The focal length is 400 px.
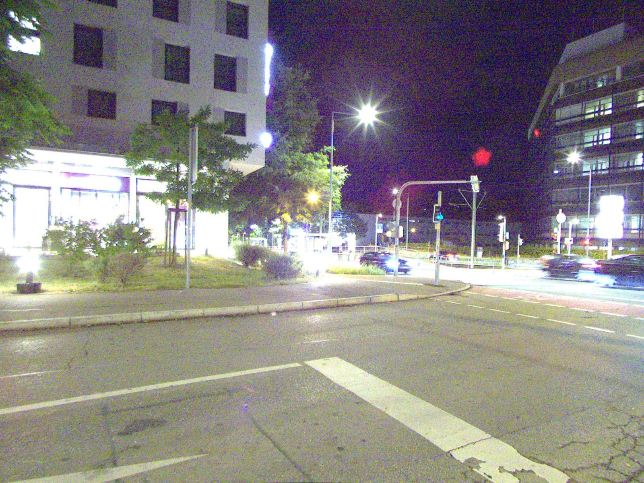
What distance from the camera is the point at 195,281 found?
1002 cm

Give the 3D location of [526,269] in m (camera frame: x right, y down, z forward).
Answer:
(12.34, 1.64, 24.35)

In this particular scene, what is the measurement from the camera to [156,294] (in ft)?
26.7

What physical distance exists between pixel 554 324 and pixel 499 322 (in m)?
1.01

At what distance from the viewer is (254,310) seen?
26.2 ft

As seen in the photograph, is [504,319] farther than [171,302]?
Yes

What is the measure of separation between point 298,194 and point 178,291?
23.2m

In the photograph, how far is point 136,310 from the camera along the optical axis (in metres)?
6.69

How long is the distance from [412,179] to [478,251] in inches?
1678

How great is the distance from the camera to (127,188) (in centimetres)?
1914

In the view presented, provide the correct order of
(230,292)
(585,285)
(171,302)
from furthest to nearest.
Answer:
(585,285)
(230,292)
(171,302)

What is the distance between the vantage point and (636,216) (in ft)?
168

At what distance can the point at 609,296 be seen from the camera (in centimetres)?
1233

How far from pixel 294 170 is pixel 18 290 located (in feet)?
78.2

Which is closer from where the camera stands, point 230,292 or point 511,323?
point 511,323

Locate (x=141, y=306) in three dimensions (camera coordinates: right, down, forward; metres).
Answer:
(-3.29, 1.13, 7.10)

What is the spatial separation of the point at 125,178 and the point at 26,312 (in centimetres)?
1442

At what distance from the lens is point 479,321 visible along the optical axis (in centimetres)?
764

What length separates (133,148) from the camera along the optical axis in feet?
44.0

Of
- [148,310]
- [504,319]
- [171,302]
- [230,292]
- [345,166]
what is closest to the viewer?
[148,310]

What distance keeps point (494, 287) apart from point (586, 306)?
4011mm

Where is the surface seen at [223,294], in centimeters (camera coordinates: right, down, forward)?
(-218, 112, 865)

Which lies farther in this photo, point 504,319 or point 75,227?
point 75,227
